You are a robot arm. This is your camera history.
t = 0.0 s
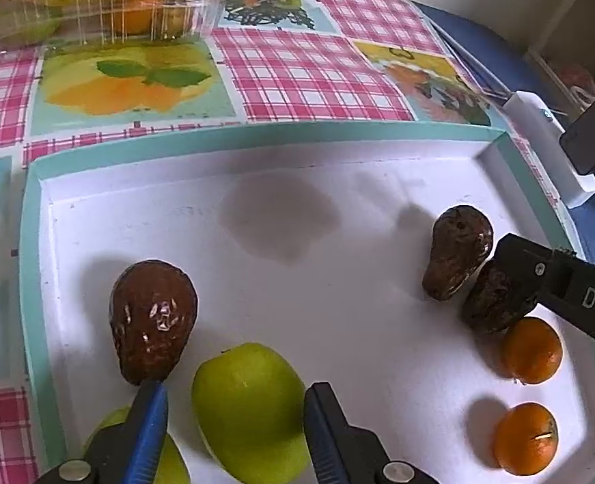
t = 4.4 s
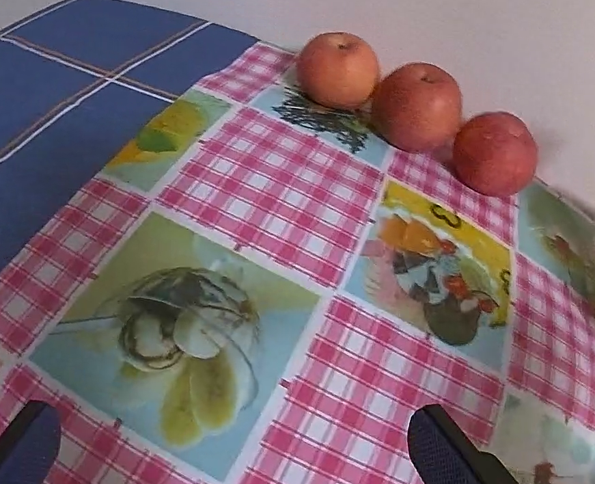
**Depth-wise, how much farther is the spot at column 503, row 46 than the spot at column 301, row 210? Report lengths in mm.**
68 mm

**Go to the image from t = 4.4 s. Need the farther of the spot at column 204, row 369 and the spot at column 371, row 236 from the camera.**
the spot at column 371, row 236

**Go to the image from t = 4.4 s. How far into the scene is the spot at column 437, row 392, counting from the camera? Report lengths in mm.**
220 mm

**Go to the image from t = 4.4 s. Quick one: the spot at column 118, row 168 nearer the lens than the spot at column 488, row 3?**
yes

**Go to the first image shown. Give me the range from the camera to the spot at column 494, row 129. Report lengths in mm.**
267 mm

